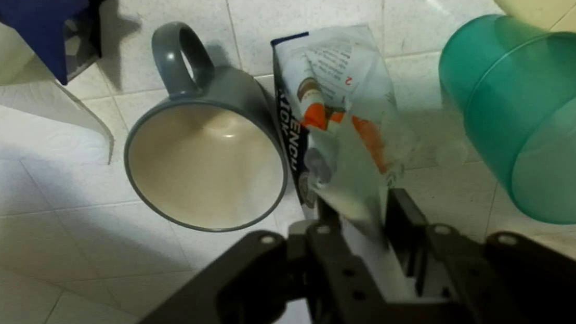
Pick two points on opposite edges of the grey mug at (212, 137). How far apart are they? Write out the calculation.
True size ≈ 12.1 cm
Endpoints: (190, 228), (230, 66)
Size in the image = sqrt((230 - 190)^2 + (228 - 66)^2) = 167 px
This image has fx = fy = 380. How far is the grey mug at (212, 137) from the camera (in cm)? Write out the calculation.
Depth = focal length * true size / size in the image = 380 * 12.1 / 167 = 27.5 cm
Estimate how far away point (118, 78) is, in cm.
30.0
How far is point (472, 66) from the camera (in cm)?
23.8
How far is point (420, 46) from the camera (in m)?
0.286
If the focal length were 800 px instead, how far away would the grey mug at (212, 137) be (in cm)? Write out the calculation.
Depth = focal length * true size / size in the image = 800 * 12.1 / 167 = 58.0 cm
